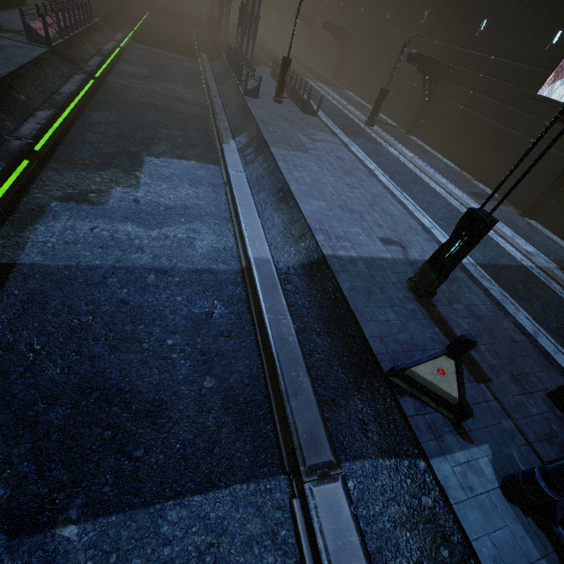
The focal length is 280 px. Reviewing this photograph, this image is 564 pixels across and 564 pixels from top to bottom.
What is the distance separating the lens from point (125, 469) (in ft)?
14.1

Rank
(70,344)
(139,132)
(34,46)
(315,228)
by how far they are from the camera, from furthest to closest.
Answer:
1. (34,46)
2. (139,132)
3. (315,228)
4. (70,344)

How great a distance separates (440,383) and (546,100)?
17.4m

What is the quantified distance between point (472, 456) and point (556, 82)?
20045 millimetres

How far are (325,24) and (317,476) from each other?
41254 millimetres

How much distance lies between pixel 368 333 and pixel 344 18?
4324cm

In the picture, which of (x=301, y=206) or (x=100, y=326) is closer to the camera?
(x=100, y=326)

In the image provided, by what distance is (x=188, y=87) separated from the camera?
785 inches

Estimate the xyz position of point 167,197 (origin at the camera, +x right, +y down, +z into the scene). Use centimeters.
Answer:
(-393, -290, 971)

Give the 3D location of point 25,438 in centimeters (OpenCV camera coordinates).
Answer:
(-388, 236, 426)

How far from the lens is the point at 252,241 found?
800 centimetres

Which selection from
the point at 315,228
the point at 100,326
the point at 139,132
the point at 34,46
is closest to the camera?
the point at 100,326

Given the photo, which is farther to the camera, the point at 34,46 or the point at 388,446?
the point at 34,46

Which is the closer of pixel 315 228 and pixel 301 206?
pixel 315 228

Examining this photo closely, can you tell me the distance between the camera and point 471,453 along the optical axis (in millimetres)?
4820

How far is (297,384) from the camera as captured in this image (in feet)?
17.3

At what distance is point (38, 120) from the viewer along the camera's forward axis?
9625mm

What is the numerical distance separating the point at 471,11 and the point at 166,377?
28.9m

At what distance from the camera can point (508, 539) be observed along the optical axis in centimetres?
404

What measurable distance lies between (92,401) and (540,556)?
719cm

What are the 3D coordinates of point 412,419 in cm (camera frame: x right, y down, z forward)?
(231, 242, 499)

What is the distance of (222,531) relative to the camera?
411cm

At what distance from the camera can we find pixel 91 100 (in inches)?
543
